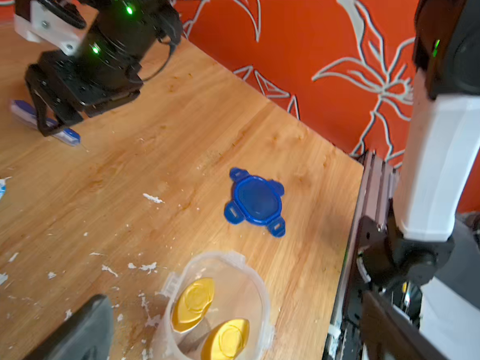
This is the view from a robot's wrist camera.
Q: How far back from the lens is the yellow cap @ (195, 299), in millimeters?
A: 214
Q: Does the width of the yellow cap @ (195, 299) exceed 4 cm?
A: no
